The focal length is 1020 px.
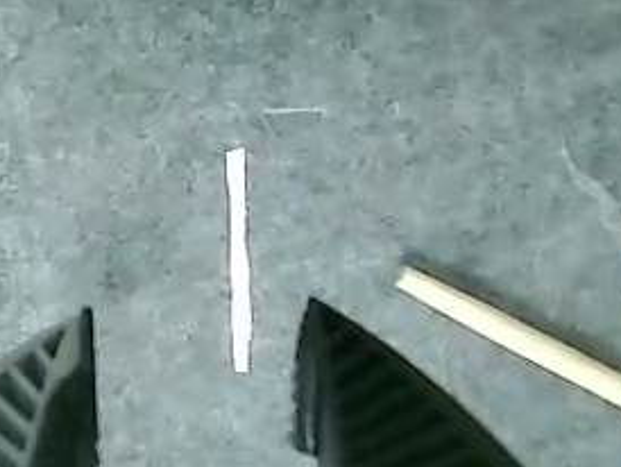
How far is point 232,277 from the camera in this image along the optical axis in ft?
0.652

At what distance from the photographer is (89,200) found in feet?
0.627

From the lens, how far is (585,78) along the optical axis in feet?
0.615

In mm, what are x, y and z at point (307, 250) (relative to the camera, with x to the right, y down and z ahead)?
(-1, 3, 197)

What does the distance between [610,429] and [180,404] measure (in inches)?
3.38

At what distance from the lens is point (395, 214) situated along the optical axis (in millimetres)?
195

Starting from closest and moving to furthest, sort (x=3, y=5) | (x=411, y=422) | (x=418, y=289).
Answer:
(x=411, y=422), (x=3, y=5), (x=418, y=289)

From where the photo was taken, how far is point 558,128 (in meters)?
0.191

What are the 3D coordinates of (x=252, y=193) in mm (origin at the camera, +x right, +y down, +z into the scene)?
(-11, -7, 192)

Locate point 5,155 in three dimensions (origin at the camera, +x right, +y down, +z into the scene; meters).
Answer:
(-0.057, -0.015, 0.187)

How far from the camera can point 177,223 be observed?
0.194 metres

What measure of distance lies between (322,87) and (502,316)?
56mm

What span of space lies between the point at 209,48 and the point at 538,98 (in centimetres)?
5.9

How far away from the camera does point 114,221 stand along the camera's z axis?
19.3cm

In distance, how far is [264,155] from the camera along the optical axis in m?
0.190

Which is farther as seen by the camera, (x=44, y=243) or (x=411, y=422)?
(x=44, y=243)

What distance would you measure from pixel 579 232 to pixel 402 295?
1.35 inches

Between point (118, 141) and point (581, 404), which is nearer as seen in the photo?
point (118, 141)

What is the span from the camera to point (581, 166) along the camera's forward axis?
19.4 cm

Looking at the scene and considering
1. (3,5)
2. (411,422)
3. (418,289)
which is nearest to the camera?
(411,422)

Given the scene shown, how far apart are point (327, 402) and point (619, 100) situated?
101 millimetres

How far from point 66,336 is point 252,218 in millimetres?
78
